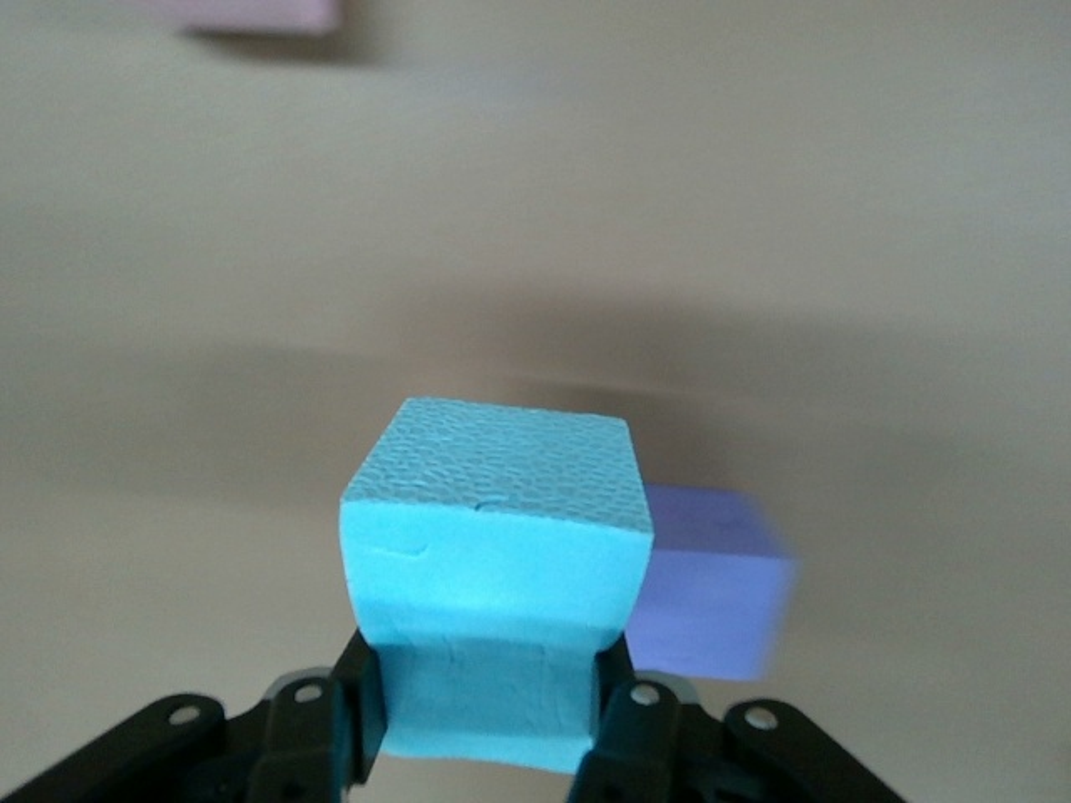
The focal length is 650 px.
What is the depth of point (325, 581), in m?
0.32
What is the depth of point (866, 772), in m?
0.10
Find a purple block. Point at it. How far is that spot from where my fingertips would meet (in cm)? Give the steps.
Where the fingertips would meet: pixel (497, 639), depth ≈ 16.4 cm
Purple block: pixel (720, 577), depth ≈ 25.3 cm
Ahead = object depth − fingertip depth = 25.3 − 16.4 = 8.9 cm
Right of the fingertips ≈ 8.1 cm
Down from the fingertips ≈ 0.8 cm
Total distance = √(ahead² + right² + down²) = √(8.9² + 8.1² + 0.8²) = 12.1 cm
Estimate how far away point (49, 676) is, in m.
0.34
